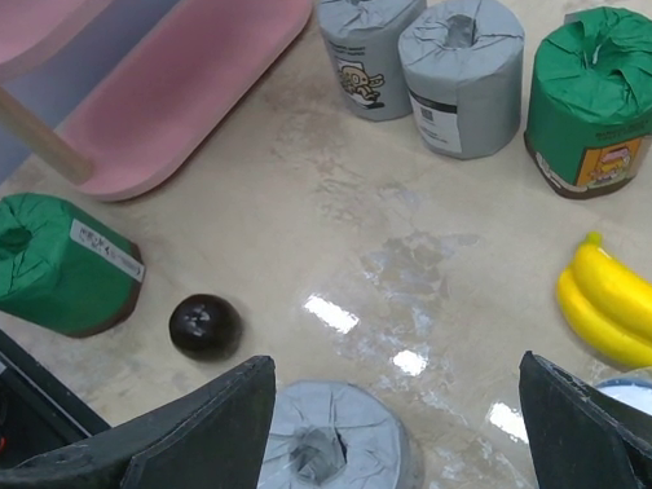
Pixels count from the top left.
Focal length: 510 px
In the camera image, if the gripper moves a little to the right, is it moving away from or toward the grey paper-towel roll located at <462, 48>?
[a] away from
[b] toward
[b]
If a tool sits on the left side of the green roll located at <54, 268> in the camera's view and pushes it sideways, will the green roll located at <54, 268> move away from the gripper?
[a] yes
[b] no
[b]
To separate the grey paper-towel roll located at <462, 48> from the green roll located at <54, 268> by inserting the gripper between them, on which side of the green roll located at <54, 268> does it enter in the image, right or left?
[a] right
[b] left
[a]
